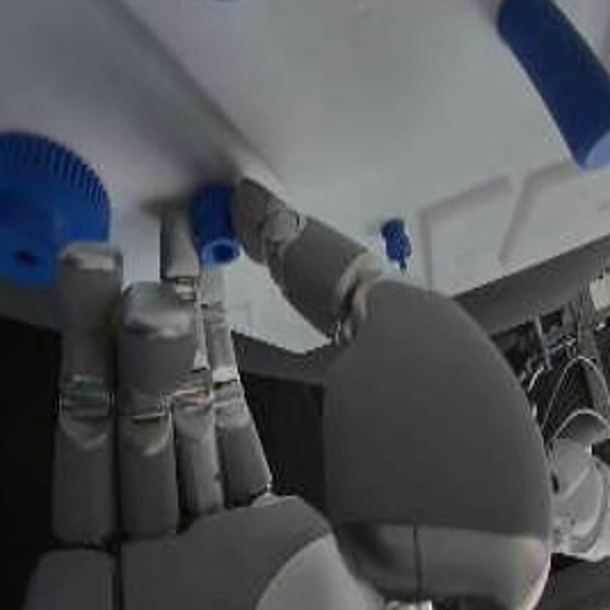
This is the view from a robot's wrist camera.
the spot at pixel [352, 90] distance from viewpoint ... 8.1 centimeters
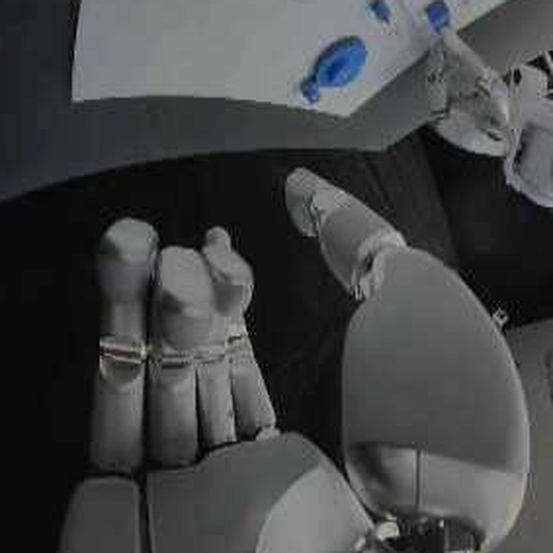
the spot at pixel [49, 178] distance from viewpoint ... 18.8 centimeters
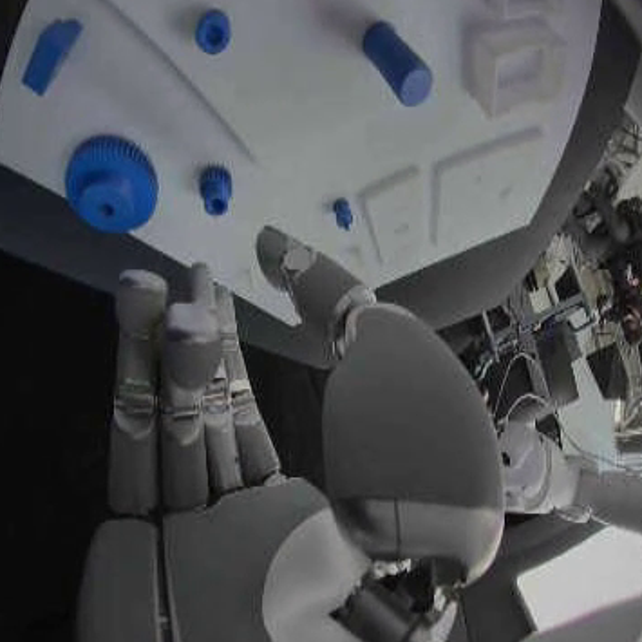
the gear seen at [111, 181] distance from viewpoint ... 9.4 centimeters
